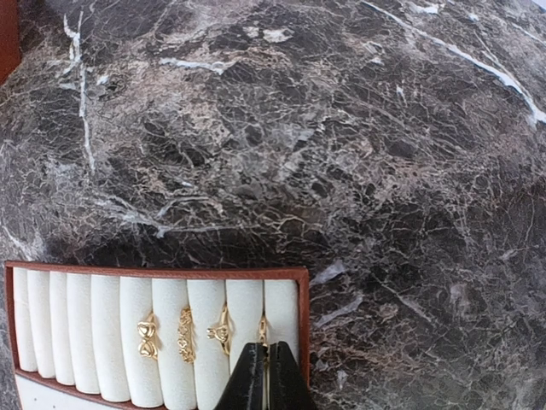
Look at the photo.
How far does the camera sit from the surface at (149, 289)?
104 mm.

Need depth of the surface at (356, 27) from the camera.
142 mm.

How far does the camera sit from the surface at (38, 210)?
140 mm.

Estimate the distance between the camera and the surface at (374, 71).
136 mm.

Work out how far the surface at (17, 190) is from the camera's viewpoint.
145 mm.

